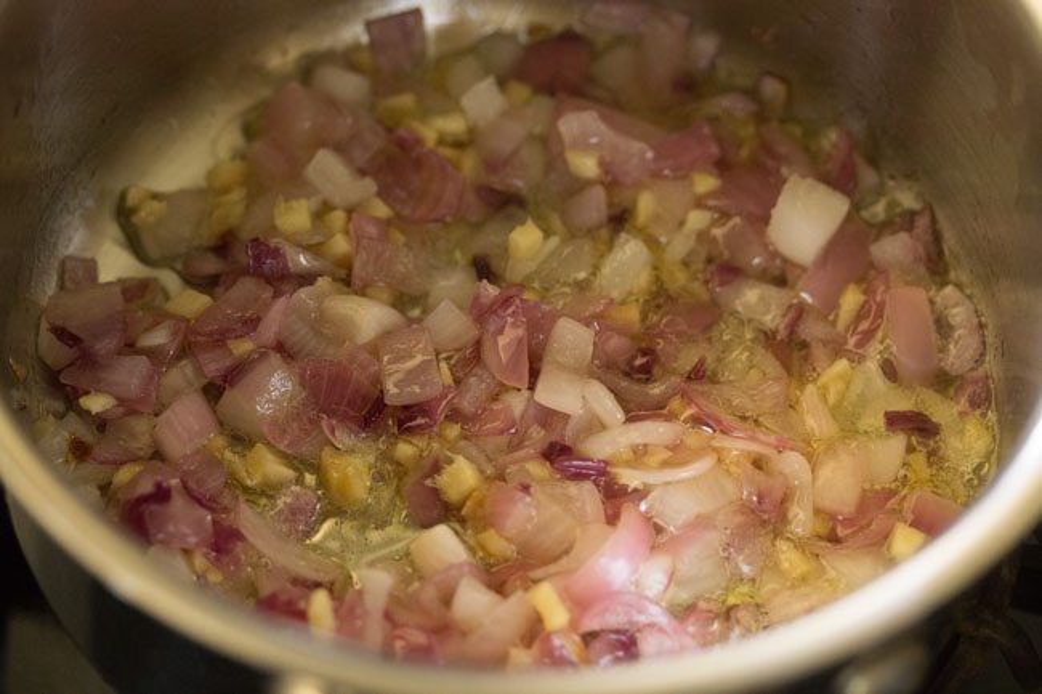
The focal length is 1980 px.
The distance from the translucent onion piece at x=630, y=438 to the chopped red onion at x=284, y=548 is two inches.
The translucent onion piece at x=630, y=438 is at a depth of thirteen inches.
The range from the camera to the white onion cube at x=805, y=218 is fourteen inches.
